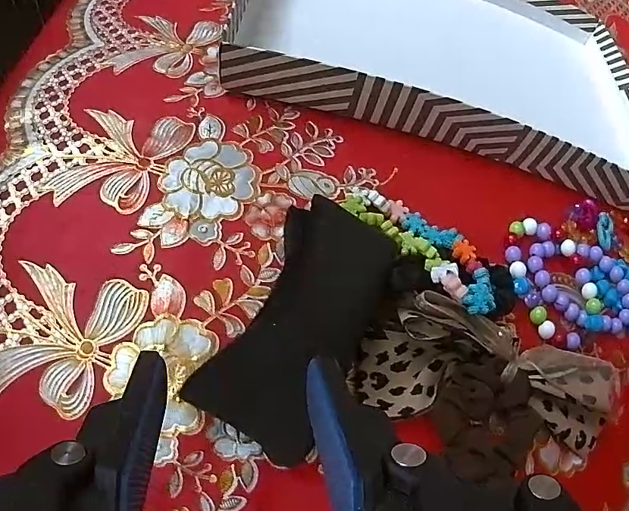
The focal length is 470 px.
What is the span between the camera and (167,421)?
176 millimetres

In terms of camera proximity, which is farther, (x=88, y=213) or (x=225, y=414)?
(x=88, y=213)

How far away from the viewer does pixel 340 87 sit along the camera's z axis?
245 mm

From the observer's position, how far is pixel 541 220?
0.261m

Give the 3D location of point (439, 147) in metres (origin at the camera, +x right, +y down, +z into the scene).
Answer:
(0.077, -0.064, 0.271)

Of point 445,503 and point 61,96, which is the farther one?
point 61,96

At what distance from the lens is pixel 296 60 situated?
23.3cm

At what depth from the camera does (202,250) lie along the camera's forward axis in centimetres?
21.4

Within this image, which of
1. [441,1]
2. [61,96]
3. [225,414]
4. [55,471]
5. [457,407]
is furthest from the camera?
[441,1]

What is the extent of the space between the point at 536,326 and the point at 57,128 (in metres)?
0.288

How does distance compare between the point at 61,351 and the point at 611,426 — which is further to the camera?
the point at 611,426

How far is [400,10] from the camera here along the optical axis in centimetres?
34.0

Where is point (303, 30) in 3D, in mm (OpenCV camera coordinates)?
(-3, -157, 302)

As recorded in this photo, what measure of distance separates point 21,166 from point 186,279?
0.390 feet

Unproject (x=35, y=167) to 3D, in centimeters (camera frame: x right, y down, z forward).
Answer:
(-15.1, -4.9, 21.9)

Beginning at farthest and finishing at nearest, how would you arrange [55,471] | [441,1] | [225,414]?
[441,1] > [225,414] > [55,471]

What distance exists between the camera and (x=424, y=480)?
7.3 centimetres

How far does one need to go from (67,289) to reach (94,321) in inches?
0.85

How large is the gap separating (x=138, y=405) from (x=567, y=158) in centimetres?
27.0

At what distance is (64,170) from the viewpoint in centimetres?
22.1

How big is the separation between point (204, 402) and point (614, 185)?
27.9 cm

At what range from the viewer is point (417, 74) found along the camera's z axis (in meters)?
0.301

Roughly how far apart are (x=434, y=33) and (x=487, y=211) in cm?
16.5
